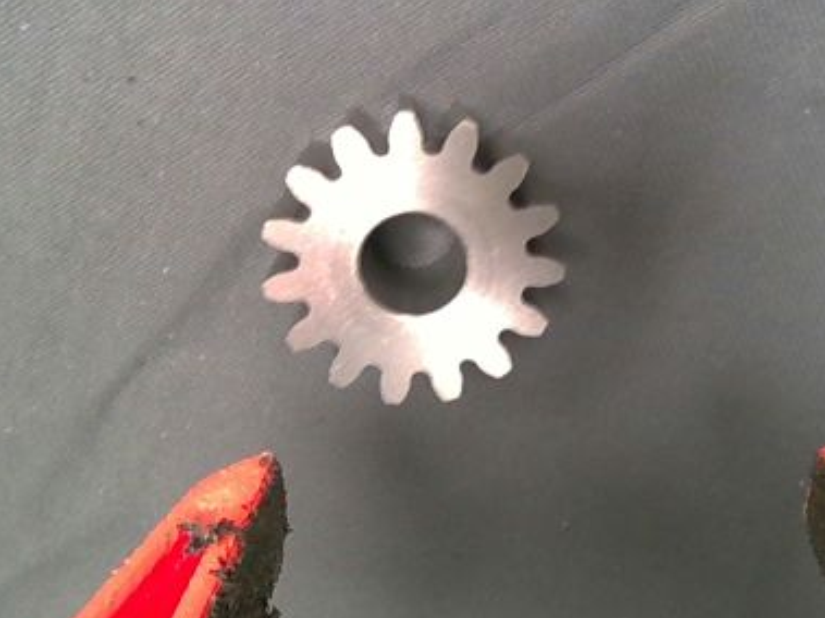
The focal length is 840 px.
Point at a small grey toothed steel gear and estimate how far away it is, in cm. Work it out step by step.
Position in the image: (403, 181)
Endpoints: (400, 112), (420, 370)
Apparent size = √((420 − 400)² + (370 − 112)²) = 259 px
True size ≈ 3.6 cm
Distance from the camera = focal length × true size / apparent size = 840 × 3.6 / 259 = 11.7 cm
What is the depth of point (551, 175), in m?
0.136
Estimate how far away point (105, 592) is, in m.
0.072
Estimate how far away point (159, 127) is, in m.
0.130
